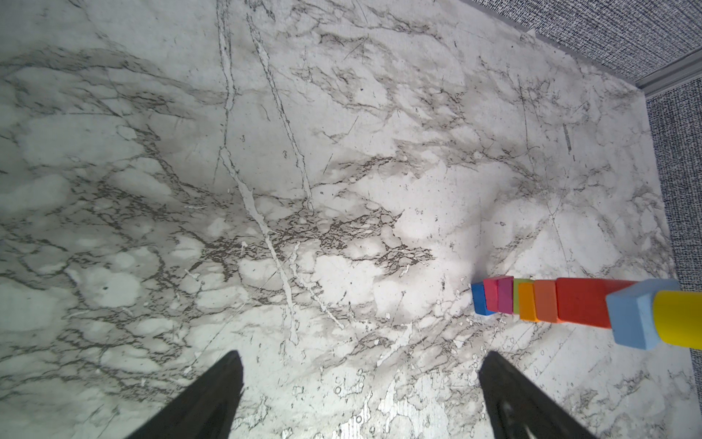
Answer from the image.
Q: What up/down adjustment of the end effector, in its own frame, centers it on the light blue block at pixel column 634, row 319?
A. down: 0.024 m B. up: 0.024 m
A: A
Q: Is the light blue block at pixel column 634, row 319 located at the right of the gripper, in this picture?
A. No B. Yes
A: B
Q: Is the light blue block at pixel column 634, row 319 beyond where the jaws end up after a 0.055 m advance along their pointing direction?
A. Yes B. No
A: B
